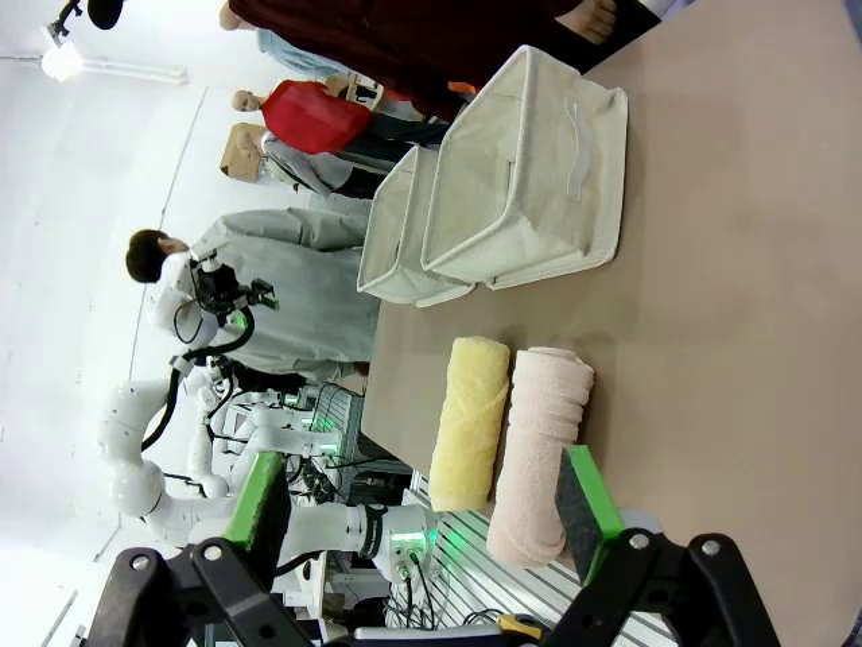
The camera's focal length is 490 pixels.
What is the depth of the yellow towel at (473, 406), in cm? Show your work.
True size ≈ 21.6 cm
Edges: (455, 509), (485, 339)
Size in the image = √((485 − 455)² + (509 − 339)²) = 173 px
Distance from the camera = focal length × true size / size in the image = 490 × 21.6 / 173 = 61.2 cm
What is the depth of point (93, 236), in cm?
403.0
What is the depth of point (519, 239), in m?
0.48
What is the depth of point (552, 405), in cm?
44.5
